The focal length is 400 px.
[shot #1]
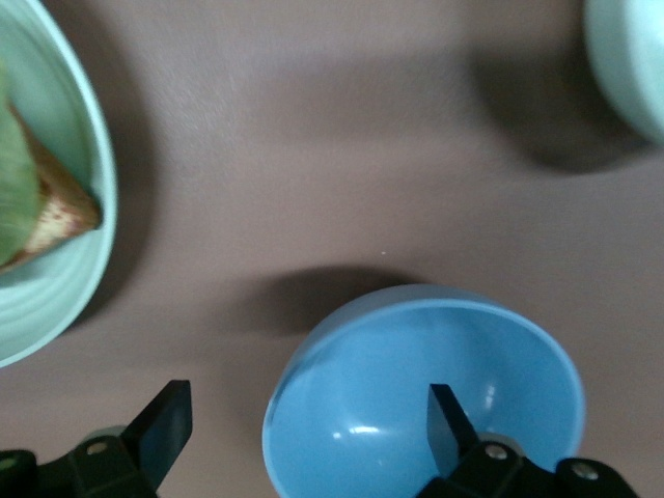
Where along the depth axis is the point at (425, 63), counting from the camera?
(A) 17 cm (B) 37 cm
A
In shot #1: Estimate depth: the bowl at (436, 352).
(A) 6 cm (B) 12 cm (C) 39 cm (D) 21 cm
D
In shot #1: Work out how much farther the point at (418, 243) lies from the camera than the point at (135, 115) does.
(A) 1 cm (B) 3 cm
B
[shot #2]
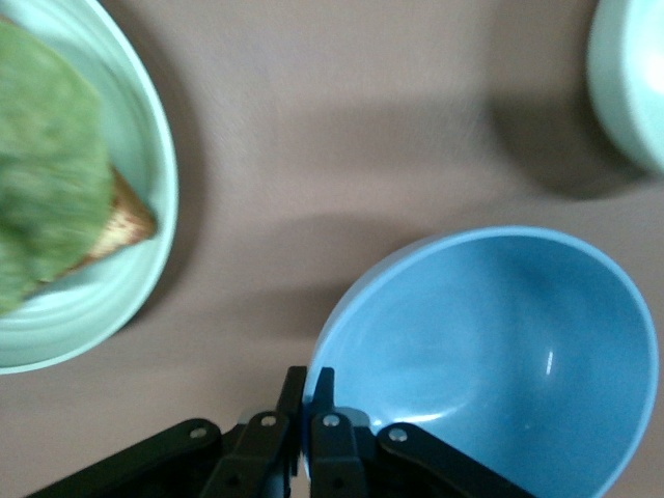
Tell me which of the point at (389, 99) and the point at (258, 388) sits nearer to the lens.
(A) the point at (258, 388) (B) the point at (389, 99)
B
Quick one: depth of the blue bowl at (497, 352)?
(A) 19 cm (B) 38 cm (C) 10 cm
A
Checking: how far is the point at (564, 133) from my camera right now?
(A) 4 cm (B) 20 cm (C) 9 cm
B
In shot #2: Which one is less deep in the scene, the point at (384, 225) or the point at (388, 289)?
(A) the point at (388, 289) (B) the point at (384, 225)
A
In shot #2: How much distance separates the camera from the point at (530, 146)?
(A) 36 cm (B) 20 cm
B
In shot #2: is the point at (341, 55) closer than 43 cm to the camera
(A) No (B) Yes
B
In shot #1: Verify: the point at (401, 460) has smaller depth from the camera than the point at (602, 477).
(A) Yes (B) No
B
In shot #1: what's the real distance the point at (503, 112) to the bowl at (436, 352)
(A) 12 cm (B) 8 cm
A
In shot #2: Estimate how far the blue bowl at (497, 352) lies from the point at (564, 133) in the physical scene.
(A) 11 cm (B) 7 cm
A
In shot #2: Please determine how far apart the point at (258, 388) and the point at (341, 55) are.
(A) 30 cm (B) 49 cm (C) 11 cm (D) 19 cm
D
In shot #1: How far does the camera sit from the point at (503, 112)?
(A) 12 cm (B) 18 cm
B
